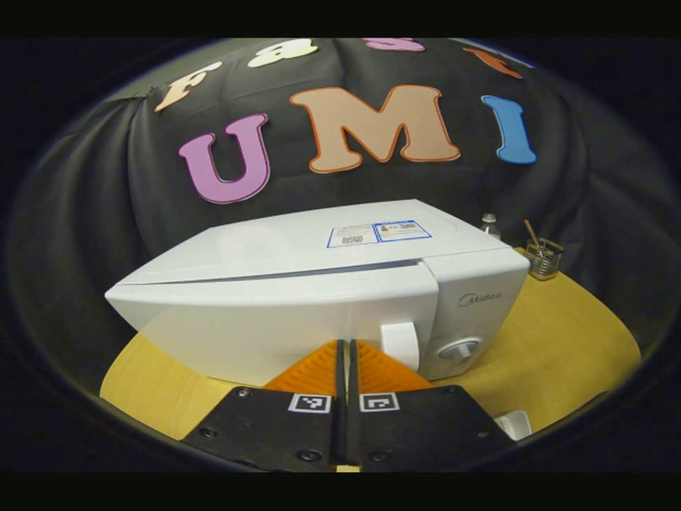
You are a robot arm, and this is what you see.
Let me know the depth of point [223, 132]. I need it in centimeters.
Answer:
42.4 centimeters
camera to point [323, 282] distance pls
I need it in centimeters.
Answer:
12.7 centimeters
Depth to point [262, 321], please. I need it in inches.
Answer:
5.1 inches
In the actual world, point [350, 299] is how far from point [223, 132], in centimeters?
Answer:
56.2 centimeters
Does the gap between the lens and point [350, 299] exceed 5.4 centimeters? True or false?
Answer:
true
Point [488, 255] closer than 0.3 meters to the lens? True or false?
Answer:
true
